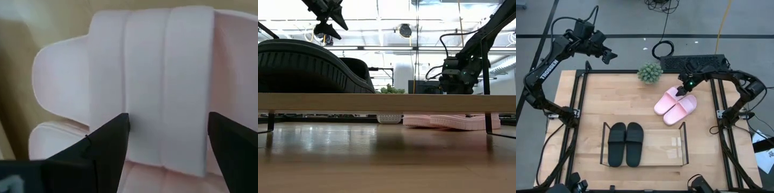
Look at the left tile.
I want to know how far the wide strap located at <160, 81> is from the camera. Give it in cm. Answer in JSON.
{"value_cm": 10.3}
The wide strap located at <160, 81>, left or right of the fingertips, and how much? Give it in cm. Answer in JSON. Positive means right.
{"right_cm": -0.4}
